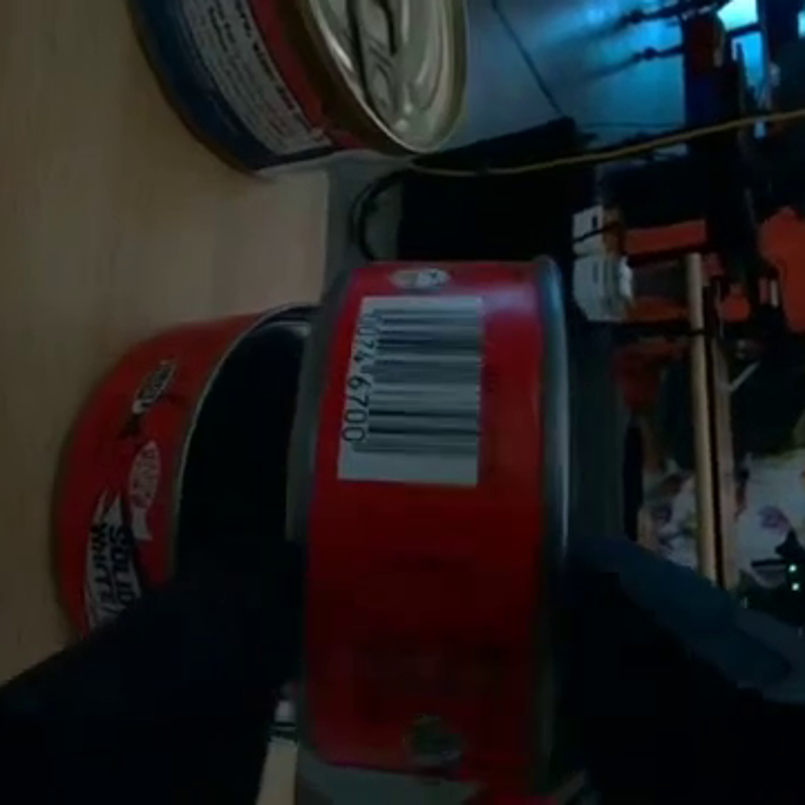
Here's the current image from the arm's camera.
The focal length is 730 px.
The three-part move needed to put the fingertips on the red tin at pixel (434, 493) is 0 centimetres to the right, 2 centimetres up and 2 centimetres back.
